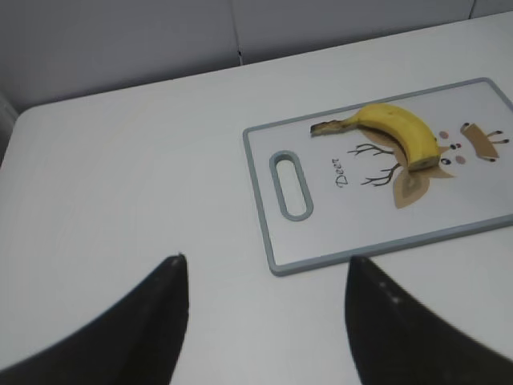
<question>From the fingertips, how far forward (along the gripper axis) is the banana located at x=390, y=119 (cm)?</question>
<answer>40.1</answer>
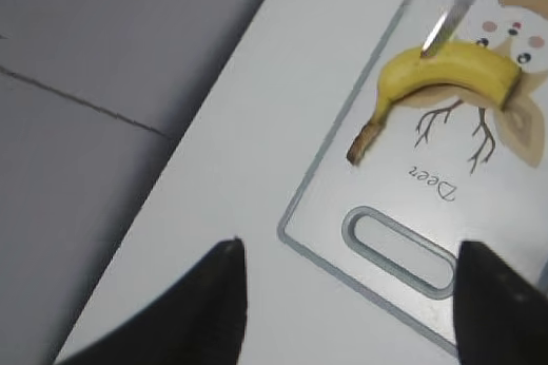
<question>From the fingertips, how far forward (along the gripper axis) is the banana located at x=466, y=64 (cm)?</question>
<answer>31.9</answer>
